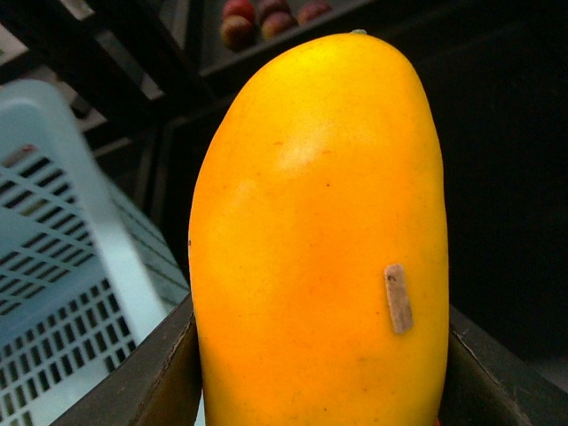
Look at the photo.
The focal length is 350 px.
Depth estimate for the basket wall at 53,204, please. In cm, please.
Roughly 28.9 centimeters
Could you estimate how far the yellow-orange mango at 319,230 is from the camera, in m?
Roughly 0.064 meters
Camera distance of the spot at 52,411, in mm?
Roughly 342 millimeters
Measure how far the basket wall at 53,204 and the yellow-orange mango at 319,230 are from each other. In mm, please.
Roughly 299 millimeters
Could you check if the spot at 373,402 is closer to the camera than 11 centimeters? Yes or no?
Yes
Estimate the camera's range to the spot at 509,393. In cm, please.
Roughly 6.1 centimeters
